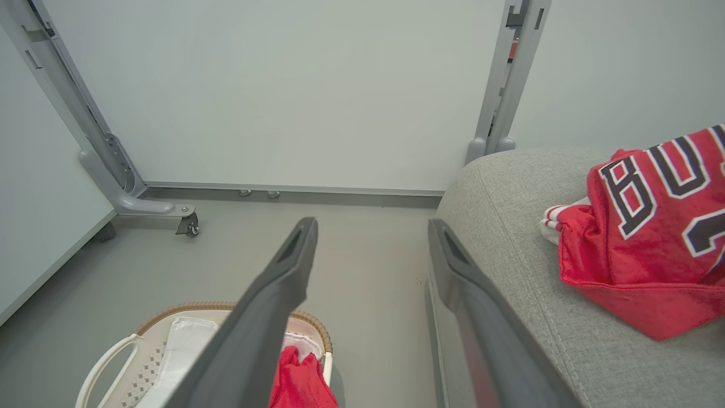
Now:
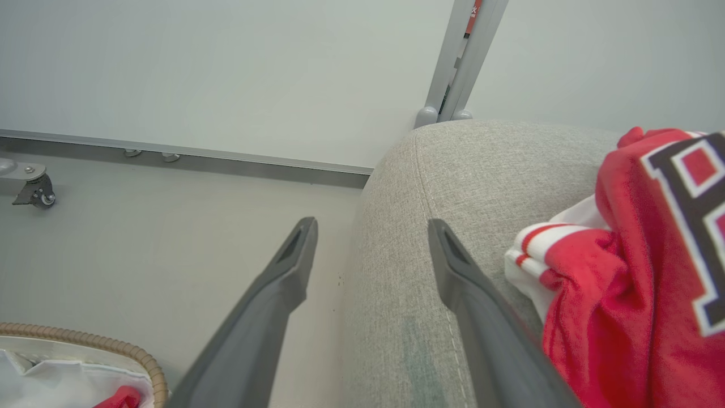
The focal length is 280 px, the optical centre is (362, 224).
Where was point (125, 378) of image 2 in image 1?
[289, 339]
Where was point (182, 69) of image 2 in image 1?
[292, 131]
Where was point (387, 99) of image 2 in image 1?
[445, 135]
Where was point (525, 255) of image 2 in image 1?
[549, 220]
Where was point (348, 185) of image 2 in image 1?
[416, 206]
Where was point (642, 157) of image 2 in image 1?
[599, 170]
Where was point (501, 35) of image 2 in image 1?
[534, 77]
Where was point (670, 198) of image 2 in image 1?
[608, 186]
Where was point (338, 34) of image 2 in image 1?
[406, 95]
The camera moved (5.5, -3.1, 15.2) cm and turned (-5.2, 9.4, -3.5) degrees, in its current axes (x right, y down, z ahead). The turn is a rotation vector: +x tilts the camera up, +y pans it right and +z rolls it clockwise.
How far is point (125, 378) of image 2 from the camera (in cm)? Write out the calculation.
Match in image 1: (289, 339)
Lens distortion: too large to triangulate
Estimated depth ≈ 29.4 cm
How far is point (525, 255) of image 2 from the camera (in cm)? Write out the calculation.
Match in image 1: (549, 220)
Lens distortion: small
Corrected for the turn = (549, 220) rotated by (5.2, -9.4, 3.5) degrees = (490, 205)
Shift in y = 205 - 255 = -50 px
Pixels from centre = 205 - 224 = -19 px
Depth = (focal length · move down - pixels from centre · move ahead) / shift = (280 · (-3.1) - (-19) · 15.2) / (-50) = (-868 - (-288.8)) / (-50) = -579.2 / (-50) = 11.6 cm
